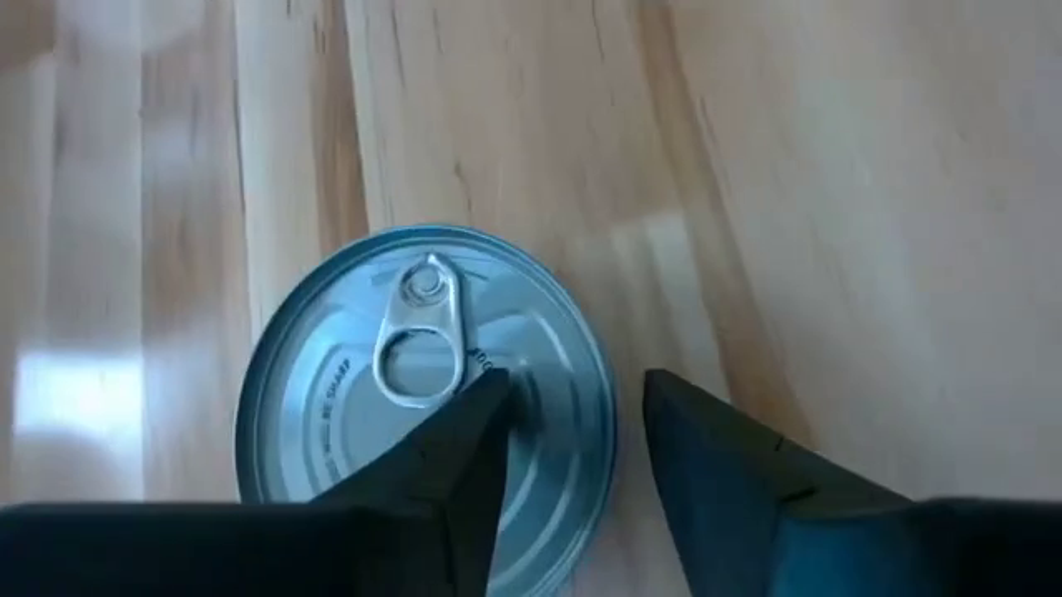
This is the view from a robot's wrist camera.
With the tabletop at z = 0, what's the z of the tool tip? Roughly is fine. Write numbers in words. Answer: Two centimetres.
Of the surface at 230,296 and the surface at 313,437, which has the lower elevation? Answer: The surface at 230,296.
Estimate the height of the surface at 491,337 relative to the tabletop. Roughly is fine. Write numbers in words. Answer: Three centimetres.
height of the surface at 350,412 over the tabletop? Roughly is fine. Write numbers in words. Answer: Three centimetres.
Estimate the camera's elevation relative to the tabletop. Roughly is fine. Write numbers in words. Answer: Thirteen centimetres.
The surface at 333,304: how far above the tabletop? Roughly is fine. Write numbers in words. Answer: Three centimetres.
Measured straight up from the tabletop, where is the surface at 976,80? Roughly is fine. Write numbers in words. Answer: Zero centimetres.
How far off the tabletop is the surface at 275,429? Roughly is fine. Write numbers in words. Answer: Three centimetres.
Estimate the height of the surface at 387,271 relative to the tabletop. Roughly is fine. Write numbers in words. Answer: Three centimetres.
